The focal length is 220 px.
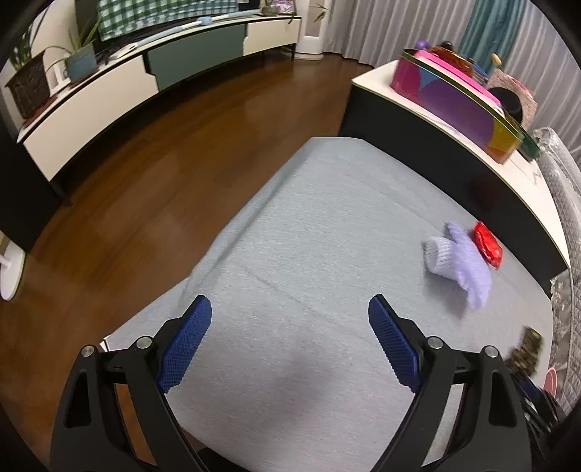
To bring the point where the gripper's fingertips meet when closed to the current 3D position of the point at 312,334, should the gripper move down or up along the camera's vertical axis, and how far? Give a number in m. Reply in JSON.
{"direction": "down", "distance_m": 0.059}

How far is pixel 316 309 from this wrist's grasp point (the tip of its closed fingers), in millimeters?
94

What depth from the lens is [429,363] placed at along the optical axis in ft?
0.199

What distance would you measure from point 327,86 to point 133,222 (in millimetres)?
1292

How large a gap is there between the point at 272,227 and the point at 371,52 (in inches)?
82.44

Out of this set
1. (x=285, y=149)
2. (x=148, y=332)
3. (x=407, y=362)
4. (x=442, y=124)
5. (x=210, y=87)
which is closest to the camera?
(x=407, y=362)

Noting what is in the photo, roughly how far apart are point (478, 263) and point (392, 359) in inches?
8.66

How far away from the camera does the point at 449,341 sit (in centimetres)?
20.1

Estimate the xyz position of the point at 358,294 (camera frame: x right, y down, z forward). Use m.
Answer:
(0.071, 0.061, 0.224)

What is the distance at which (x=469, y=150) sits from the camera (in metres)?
0.237

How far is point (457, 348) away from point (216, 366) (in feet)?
0.919

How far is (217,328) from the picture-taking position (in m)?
0.194

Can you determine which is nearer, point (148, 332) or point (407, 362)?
point (407, 362)

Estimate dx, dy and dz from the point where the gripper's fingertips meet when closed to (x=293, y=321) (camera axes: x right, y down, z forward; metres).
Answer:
(0.003, 0.046, 0.075)

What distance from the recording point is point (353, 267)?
23.9cm

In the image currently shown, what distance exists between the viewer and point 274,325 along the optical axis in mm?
202

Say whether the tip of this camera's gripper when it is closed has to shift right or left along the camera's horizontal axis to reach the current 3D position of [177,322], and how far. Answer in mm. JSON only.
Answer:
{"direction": "left", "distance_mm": 49}

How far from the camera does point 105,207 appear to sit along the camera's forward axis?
0.612 meters

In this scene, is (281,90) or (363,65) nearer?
(281,90)

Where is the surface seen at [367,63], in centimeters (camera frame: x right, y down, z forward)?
(68.7, -156.2, 148.2)

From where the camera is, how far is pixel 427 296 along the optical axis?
0.228 m

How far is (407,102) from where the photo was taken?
0.877ft

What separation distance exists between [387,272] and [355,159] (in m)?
0.181

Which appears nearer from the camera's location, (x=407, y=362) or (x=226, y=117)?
(x=407, y=362)

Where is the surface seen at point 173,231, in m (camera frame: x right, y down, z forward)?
(-0.354, -0.018, 0.611)

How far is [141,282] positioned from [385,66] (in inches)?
33.13

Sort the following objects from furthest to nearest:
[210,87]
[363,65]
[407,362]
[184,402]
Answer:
[363,65] > [210,87] > [184,402] > [407,362]
